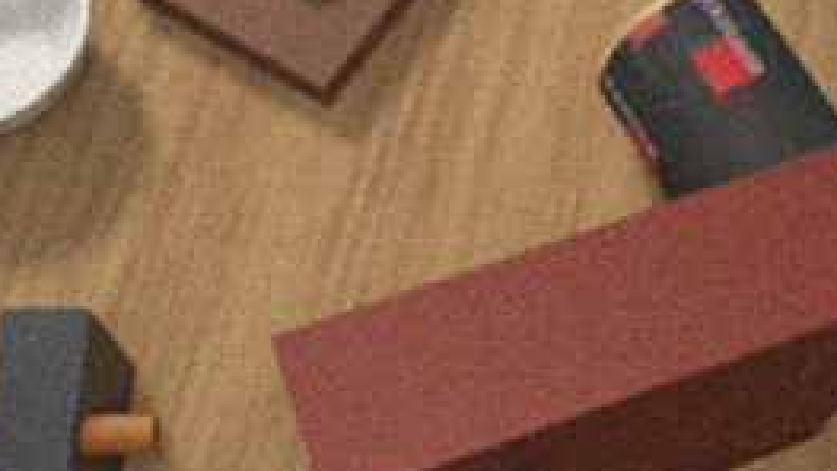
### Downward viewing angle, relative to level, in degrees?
~65 degrees

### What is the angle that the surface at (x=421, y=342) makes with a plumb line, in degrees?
~90 degrees

